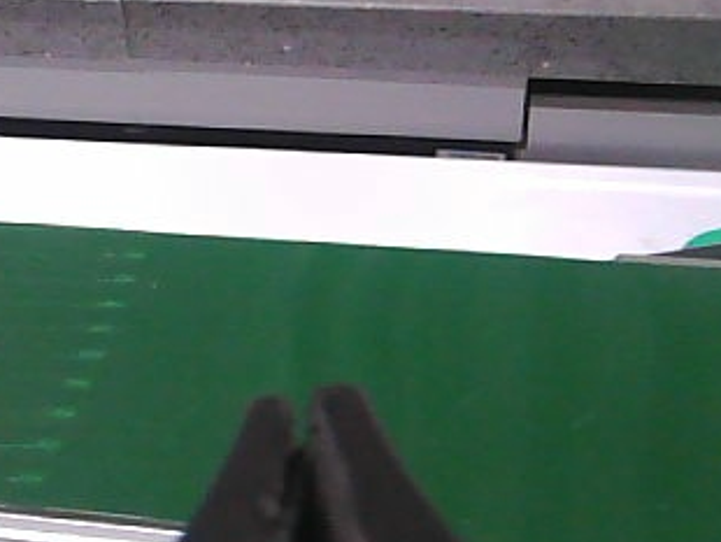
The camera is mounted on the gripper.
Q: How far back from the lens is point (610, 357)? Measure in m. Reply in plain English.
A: The camera is separated from point (610, 357) by 0.414 metres.
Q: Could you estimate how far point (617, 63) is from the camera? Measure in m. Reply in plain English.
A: In camera coordinates, point (617, 63) has a depth of 0.594 metres.
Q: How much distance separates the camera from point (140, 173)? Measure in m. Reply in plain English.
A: The estimated depth of point (140, 173) from the camera is 0.639 metres.
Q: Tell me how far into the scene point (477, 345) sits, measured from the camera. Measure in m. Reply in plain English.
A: Along the camera's viewing axis, point (477, 345) is 0.420 metres out.
